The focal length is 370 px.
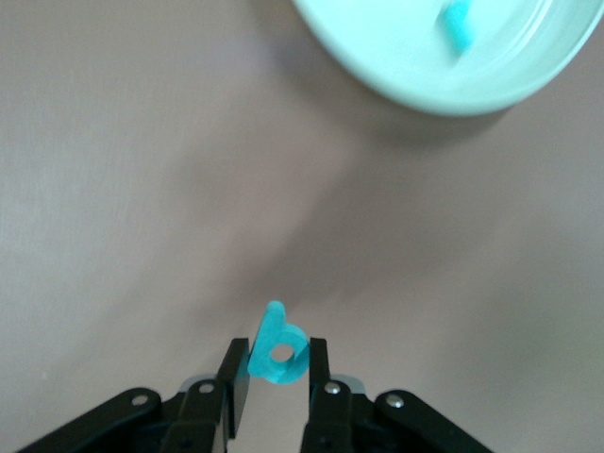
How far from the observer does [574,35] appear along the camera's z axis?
20.0 centimetres

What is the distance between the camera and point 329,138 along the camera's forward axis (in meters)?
0.198

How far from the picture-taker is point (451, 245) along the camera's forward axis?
228 mm

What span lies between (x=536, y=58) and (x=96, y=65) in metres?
0.231

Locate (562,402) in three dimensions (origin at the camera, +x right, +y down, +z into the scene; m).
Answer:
(0.196, 0.133, 0.275)

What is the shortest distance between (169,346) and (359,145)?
151 mm

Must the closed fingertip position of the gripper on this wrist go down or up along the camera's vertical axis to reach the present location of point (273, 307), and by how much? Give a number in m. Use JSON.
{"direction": "up", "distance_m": 0.024}

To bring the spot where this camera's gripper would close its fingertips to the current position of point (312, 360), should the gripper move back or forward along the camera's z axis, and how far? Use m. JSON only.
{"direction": "back", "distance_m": 0.027}

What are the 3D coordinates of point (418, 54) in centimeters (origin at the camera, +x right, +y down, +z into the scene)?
(6.2, -9.4, 19.6)

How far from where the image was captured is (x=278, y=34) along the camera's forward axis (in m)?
0.183

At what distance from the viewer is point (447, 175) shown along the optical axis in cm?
21.9

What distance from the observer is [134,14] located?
0.168 meters

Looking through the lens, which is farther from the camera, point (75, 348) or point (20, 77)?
point (75, 348)

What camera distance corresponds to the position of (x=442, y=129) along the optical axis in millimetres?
213

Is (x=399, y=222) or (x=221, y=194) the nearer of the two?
(x=221, y=194)

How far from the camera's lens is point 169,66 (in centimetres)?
17.5

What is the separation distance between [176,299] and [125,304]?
0.025 m

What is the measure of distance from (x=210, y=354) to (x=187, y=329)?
0.065ft

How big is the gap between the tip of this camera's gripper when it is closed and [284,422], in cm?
8.2

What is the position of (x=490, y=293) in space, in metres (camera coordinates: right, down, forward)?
(0.124, 0.043, 0.242)

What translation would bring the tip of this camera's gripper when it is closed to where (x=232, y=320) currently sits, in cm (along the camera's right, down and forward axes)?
(-2.9, -0.8, 3.9)

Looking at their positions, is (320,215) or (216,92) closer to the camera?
(216,92)

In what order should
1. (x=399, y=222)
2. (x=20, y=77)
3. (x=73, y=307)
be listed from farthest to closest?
(x=399, y=222)
(x=73, y=307)
(x=20, y=77)

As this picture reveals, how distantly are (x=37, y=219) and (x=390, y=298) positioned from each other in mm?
193

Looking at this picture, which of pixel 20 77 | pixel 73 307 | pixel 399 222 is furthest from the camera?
pixel 399 222

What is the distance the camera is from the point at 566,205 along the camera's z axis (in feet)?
0.803

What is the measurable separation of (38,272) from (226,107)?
123 mm
